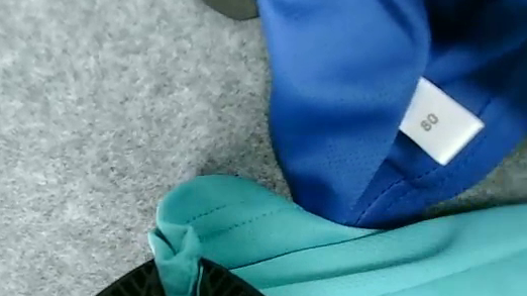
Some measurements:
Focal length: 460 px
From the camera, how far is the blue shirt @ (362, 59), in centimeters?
11.3

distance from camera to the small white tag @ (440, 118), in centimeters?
11.5

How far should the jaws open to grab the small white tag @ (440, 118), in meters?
0.017

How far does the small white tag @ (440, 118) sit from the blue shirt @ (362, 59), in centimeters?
2.5

